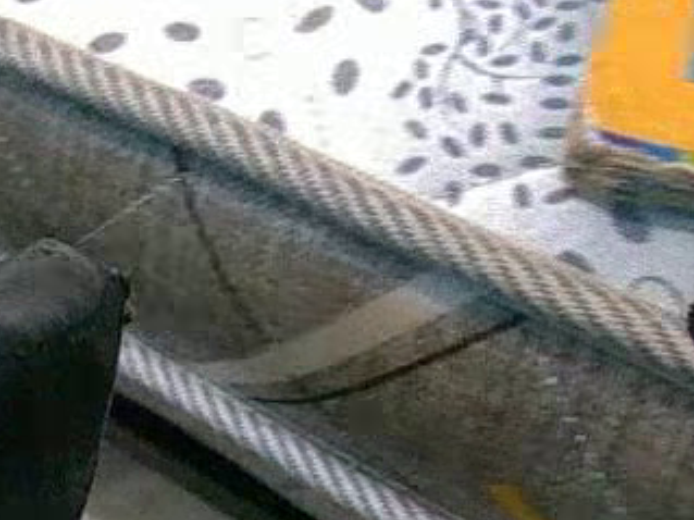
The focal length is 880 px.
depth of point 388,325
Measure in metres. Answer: 0.163m
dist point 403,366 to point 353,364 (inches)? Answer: 0.5in
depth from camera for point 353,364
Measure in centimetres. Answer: 17.2cm
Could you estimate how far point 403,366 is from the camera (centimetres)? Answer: 16.5cm
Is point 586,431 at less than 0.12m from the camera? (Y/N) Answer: N
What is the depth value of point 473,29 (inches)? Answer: 7.0in
